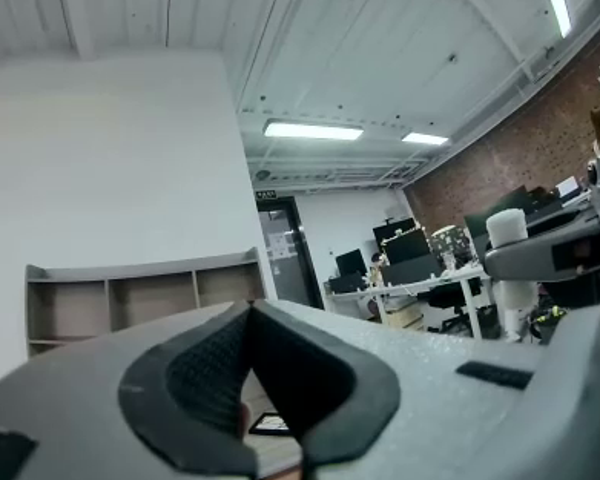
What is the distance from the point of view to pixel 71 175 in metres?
0.71

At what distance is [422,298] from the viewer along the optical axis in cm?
347.8

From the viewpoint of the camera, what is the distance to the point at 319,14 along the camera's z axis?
1.32 m

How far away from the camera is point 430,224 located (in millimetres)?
5667

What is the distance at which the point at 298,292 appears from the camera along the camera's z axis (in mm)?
4304

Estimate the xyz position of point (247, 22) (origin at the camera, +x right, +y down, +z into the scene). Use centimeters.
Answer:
(-30.6, -158.0, 121.1)

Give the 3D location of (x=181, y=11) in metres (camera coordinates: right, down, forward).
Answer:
(-0.720, -1.508, 0.940)

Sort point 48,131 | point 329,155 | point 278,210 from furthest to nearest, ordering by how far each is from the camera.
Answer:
point 278,210
point 329,155
point 48,131

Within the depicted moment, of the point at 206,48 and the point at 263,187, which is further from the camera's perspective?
the point at 263,187

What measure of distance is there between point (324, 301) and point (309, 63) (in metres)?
3.67

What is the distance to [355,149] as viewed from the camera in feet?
12.33

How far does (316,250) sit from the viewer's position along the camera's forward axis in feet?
14.67

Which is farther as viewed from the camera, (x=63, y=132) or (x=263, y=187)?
(x=263, y=187)

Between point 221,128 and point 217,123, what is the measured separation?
4.2 cm

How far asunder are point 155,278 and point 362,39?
8.096ft

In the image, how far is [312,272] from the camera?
4351mm

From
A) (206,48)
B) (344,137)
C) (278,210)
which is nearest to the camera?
(206,48)

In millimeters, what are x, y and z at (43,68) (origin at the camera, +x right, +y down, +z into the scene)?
(-1587, -1023, 639)

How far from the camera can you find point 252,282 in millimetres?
1007

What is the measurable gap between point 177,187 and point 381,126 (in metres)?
3.36

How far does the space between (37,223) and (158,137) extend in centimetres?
71.7

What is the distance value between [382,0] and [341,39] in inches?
19.46
